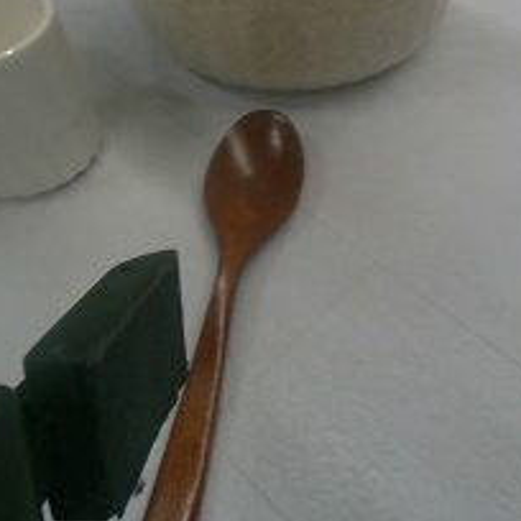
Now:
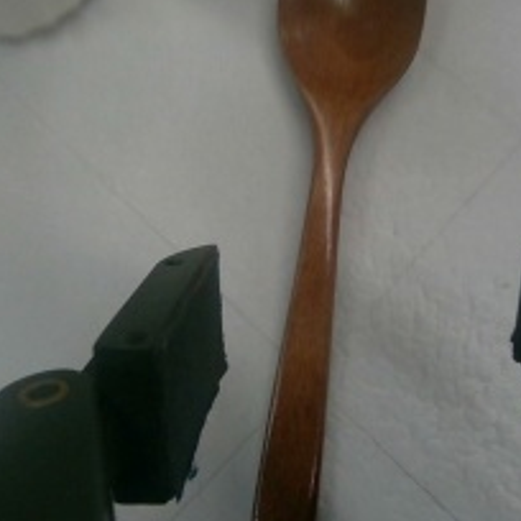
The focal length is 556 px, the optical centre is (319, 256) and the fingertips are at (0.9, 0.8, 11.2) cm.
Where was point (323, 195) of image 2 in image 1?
[220, 289]
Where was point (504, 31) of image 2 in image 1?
[360, 199]
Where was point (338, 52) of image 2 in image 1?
[245, 208]
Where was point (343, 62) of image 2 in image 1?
[247, 214]
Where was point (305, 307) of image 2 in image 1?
[201, 368]
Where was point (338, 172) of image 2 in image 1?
[233, 277]
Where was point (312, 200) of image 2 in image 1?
[213, 294]
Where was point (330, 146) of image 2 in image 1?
[229, 259]
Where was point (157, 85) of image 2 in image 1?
[116, 229]
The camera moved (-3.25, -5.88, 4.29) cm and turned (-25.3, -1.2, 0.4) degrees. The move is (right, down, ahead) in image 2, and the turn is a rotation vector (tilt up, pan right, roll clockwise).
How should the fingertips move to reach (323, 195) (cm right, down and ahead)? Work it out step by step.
Same point in image 1: (220, 289)
Lens distortion: small
With the camera's turn undone = (220, 289) rotated by (25.3, 1.2, -0.4) degrees = (225, 34)
Disparity in y = 34 - 195 = -161 px
Pixels from centre = 34 - 256 = -222 px
Depth = (focal length * move down - pixels from centre * move ahead) / disparity = (556 * (-5.88) - (-222) * 4.29) / (-161) = (-3269.28 - (-952.38)) / (-161) = -2316.9 / (-161) = 14.4 cm
Right of the camera = (x - centre x) * depth / focal length = (323 - 319) * 14.4 / 556 = 0.1 cm
Down from the camera = (y - centre y) * depth / focal length = (195 - 256) * 14.4 / 556 = -1.6 cm
From the fingertips = (right, down, depth) - fingertips = (0.1, -1.6, 14.4) - (0.9, 0.8, 11.2) = (-0.8, -2.4, 3.2) cm
Is that point where the fingertips would close? no
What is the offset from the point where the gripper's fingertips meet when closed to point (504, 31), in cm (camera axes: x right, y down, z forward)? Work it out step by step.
Same point in image 1: (360, 199)
Lens distortion: small
With the camera's turn undone = (360, 199) rotated by (25.3, 1.2, -0.4) degrees = (378, -81)
Disparity in x = 378 - 504 = -126 px
Pixels from centre = 378 - 319 = 59 px
Depth = (focal length * move right - pixels from centre * move ahead) / disparity = (556 * (-3.25) - 59 * 4.29) / (-126) = (-1807 - 253.11) / (-126) = -2060.11 / (-126) = 16.4 cm
Right of the camera = (x - centre x) * depth / focal length = (504 - 319) * 16.4 / 556 = 5.5 cm
Down from the camera = (y - centre y) * depth / focal length = (31 - 256) * 16.4 / 556 = -6.6 cm
From the fingertips = (right, down, depth) - fingertips = (5.5, -6.6, 16.4) - (0.9, 0.8, 11.2) = (4.6, -7.4, 5.2) cm
Is that point where the fingertips would close? no
